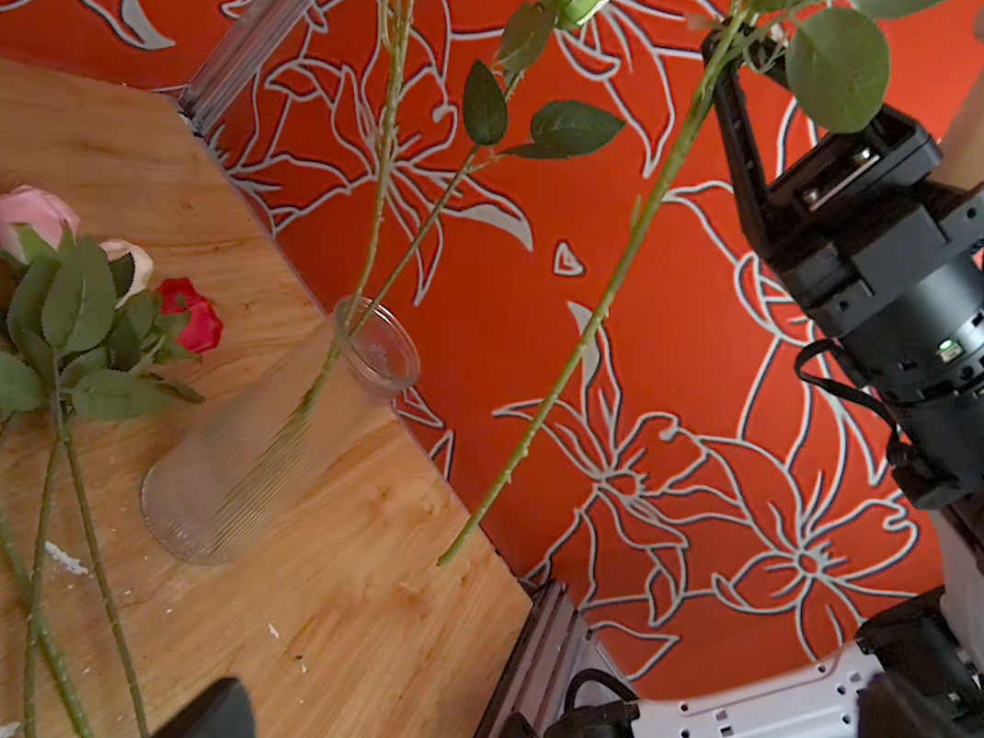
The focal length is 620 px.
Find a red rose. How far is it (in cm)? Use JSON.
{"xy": [178, 291], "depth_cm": 50.7}
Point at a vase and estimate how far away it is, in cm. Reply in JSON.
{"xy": [239, 471], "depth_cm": 40.9}
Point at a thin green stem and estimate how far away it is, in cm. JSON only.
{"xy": [74, 463], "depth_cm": 39.8}
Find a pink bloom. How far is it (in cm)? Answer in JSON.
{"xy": [18, 210], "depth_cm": 42.0}
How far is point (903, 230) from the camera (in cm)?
20.2
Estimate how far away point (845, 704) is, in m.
0.450
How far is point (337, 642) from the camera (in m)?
0.486
